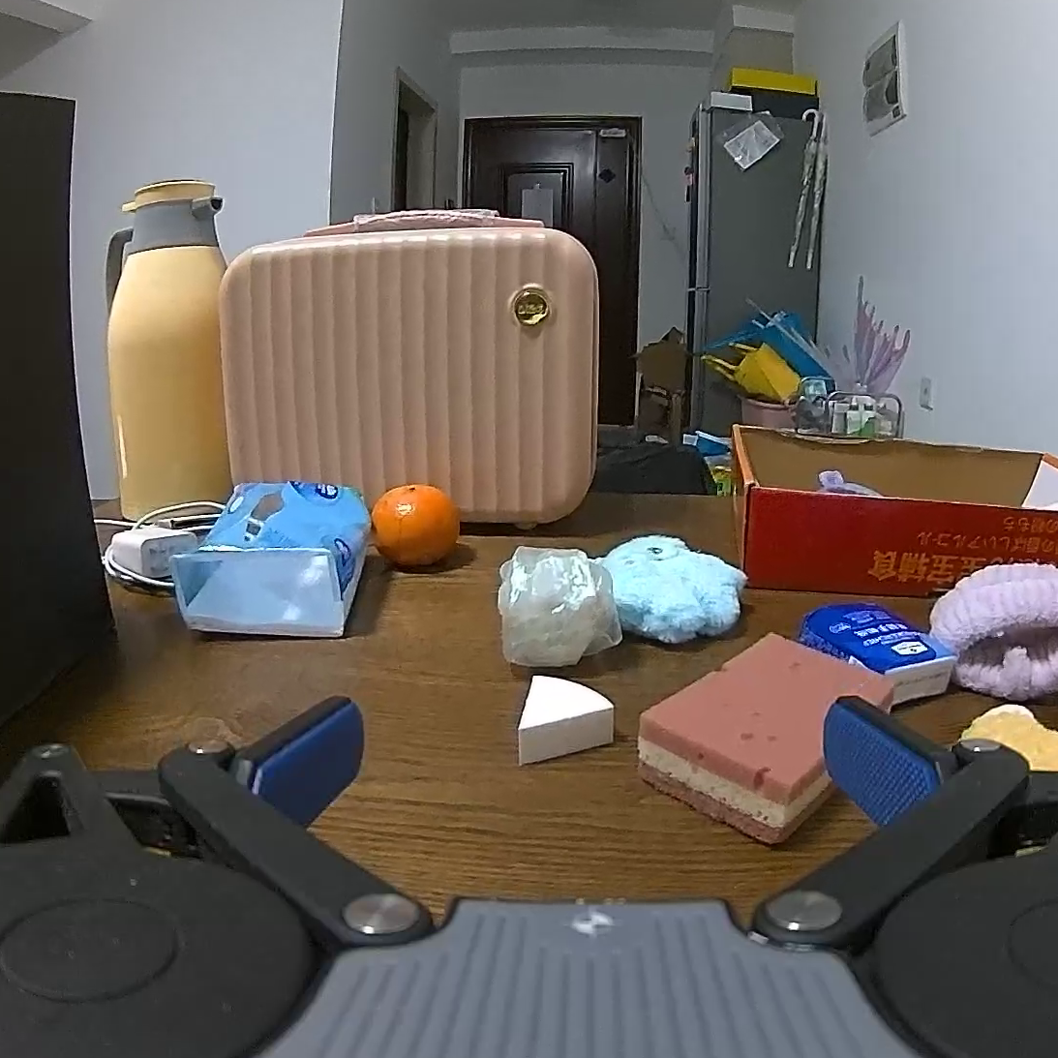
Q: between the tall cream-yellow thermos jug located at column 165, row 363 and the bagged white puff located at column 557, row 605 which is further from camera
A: Probably the tall cream-yellow thermos jug.
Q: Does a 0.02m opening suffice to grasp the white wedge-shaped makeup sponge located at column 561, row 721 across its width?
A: no
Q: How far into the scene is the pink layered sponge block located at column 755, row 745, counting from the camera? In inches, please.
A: Roughly 10.1in from the viewpoint.
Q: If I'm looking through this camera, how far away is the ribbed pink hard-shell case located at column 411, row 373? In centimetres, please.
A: It's about 52.4cm away.
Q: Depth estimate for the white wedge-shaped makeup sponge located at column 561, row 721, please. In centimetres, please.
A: The camera is 29.4cm from the white wedge-shaped makeup sponge located at column 561, row 721.
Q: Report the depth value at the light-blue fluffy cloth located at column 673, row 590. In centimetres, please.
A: Around 39.8cm.
